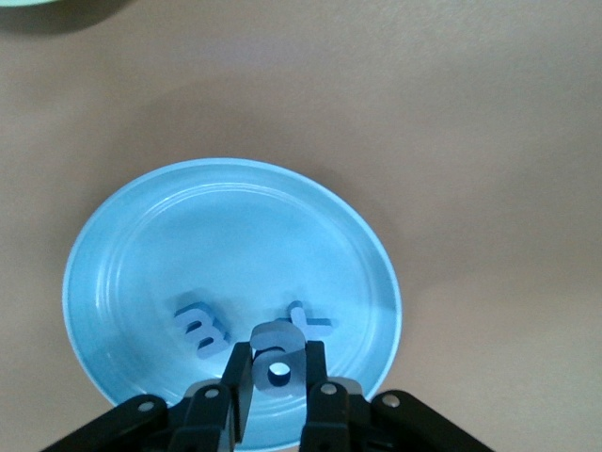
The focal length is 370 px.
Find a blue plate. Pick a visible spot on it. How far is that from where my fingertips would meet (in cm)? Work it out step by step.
Where the fingertips would meet: pixel (279, 360), depth ≈ 16.4 cm
Blue plate: pixel (245, 234), depth ≈ 21.6 cm
Ahead = object depth - fingertip depth = 21.6 - 16.4 = 5.2 cm
Right of the fingertips ≈ -2.3 cm
Down from the fingertips ≈ -5.5 cm
Total distance = √(ahead² + right² + down²) = √(5.2² + (-2.3)² + (-5.5)²) = 7.9 cm
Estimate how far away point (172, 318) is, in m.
0.23
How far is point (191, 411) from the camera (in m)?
0.11
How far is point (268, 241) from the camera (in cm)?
21.8
